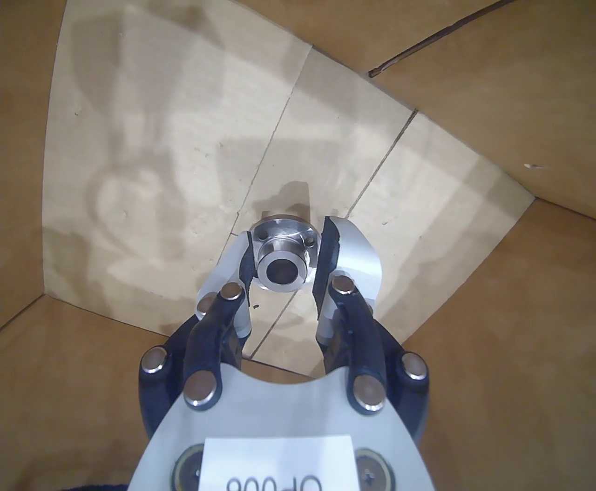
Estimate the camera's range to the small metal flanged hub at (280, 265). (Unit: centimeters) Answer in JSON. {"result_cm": 11.6}
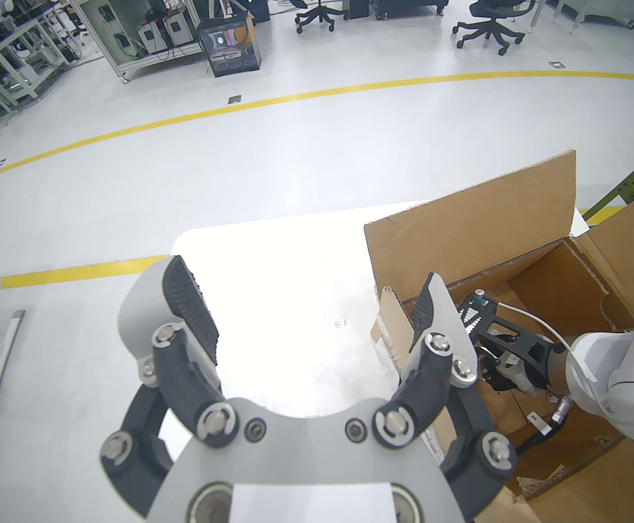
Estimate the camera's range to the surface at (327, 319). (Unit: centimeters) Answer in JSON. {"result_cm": 47.3}
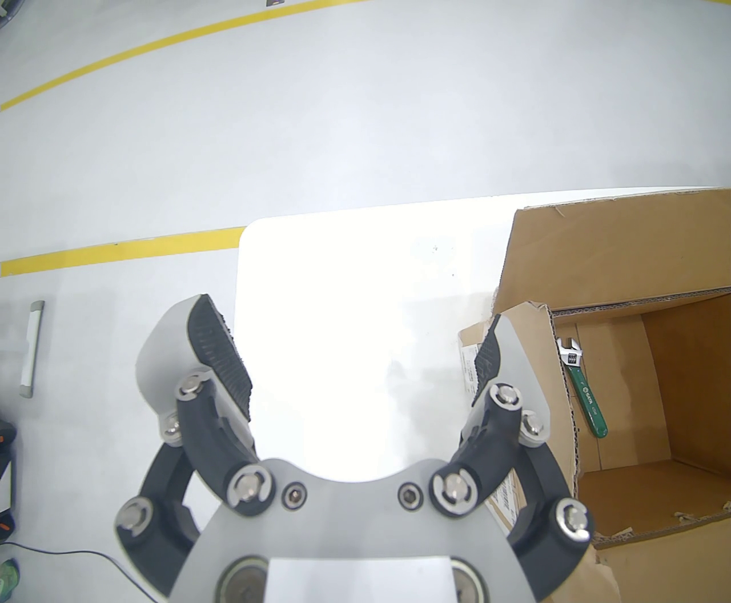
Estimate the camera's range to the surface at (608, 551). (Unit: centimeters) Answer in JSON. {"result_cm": 22.8}
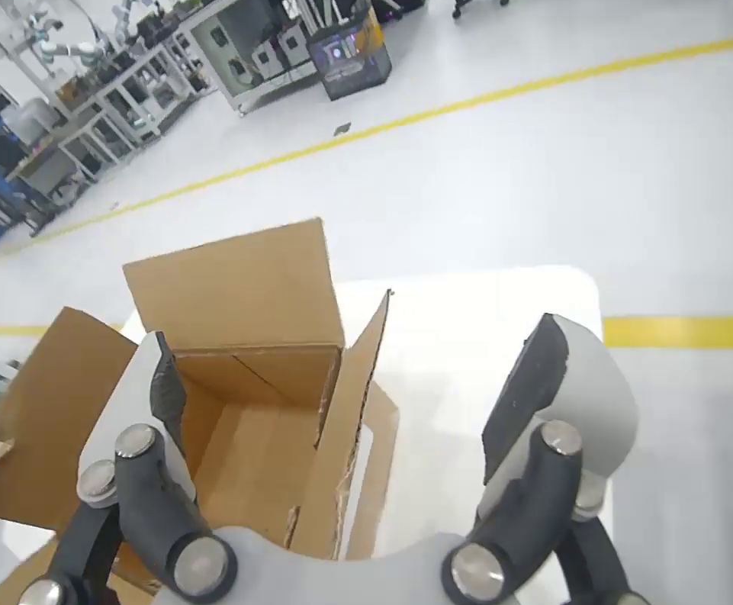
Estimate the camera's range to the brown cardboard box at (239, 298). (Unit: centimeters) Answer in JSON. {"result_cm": 37.2}
